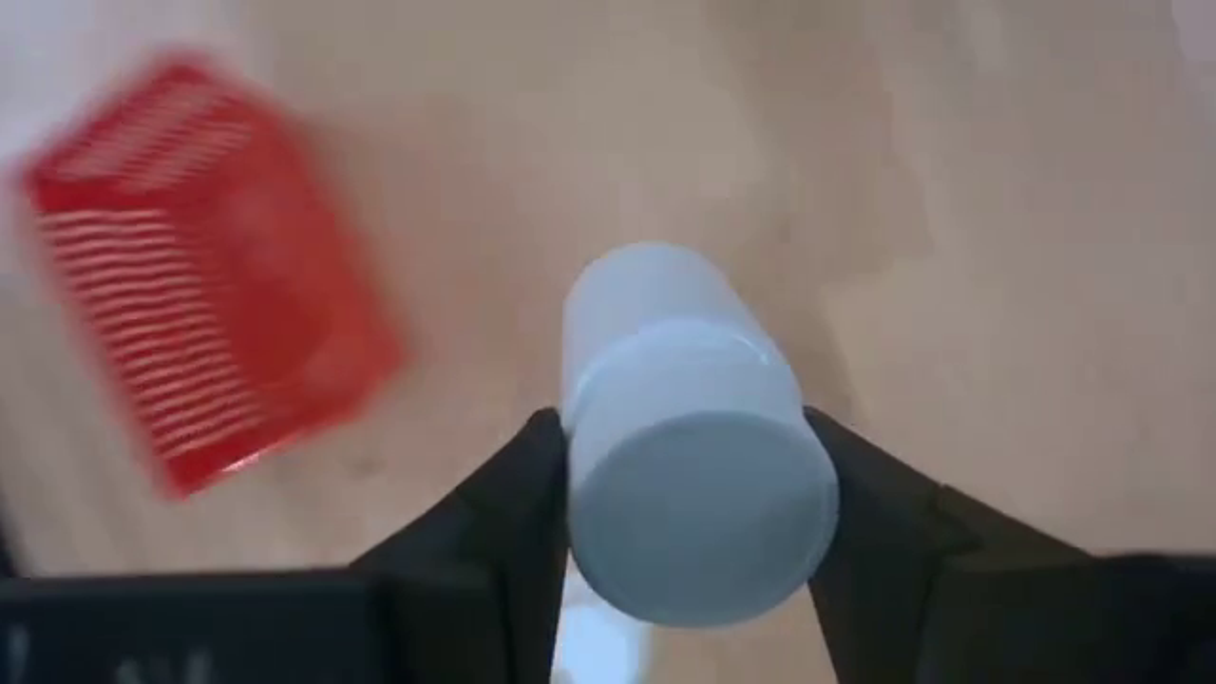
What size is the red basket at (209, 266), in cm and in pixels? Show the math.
True size ~ 14.7 cm
Edge pixels: (117, 100), (297, 434)
Apparent size = sqrt((297 - 117)**2 + (434 - 100)**2) = 379 px
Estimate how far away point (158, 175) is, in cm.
27.0
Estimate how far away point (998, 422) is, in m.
0.243
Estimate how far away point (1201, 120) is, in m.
0.215
